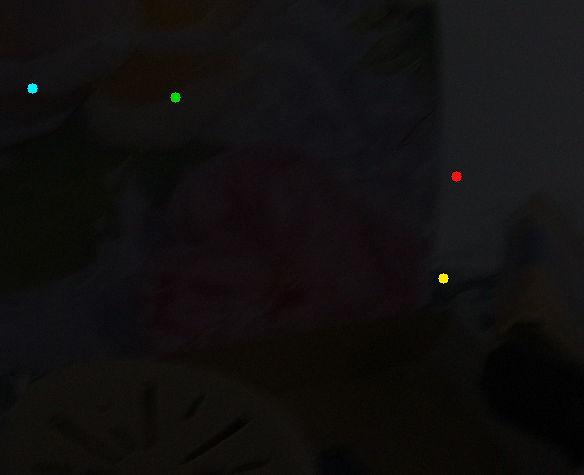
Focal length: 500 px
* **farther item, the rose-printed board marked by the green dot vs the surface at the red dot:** The surface at the red dot.
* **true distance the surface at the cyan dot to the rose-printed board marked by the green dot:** 0.07 m.
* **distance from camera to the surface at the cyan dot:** 0.21 m.
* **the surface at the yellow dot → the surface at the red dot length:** 0.10 m.
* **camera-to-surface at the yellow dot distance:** 0.35 m.
